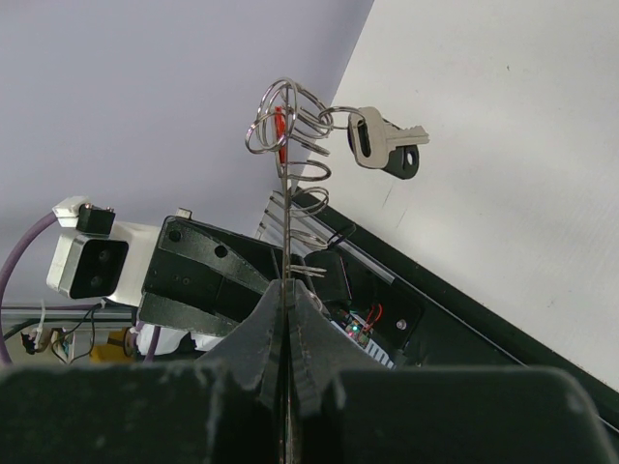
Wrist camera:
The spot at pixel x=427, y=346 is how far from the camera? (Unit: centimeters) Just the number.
55
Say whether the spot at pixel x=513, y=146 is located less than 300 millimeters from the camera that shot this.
no
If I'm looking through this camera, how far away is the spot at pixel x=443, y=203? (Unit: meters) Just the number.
0.57
